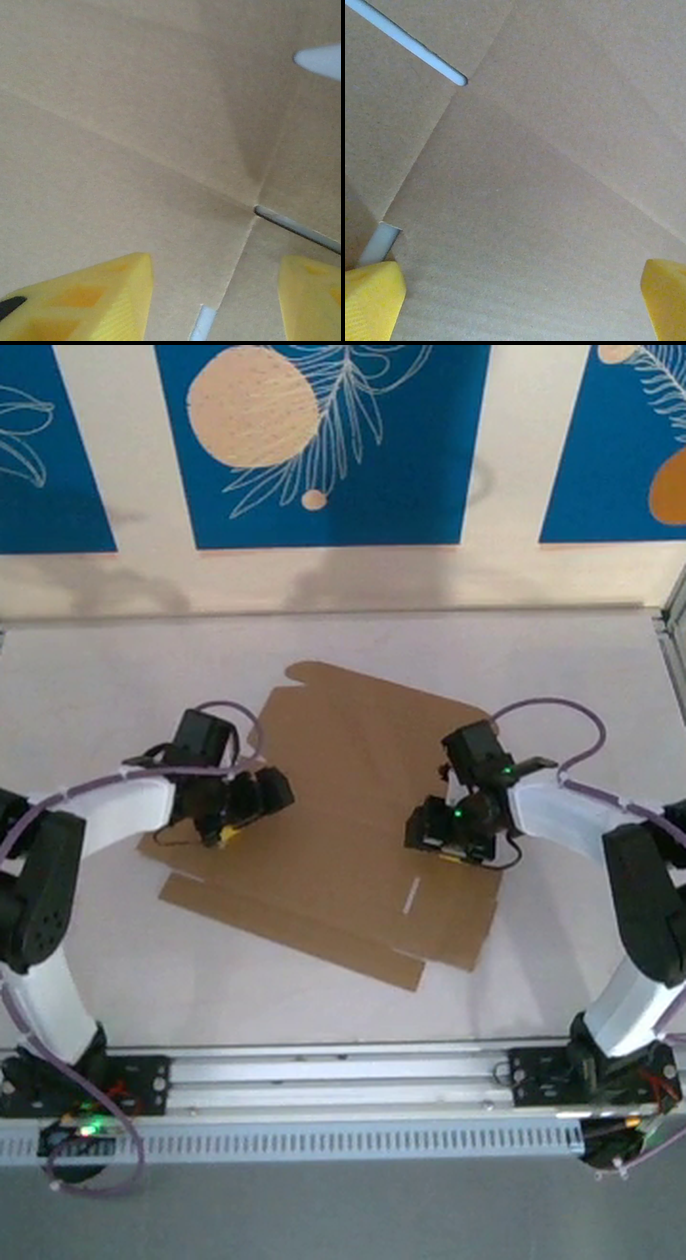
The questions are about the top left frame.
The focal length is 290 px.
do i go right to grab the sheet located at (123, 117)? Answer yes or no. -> No.
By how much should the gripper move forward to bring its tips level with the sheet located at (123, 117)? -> Around 3.6 cm.
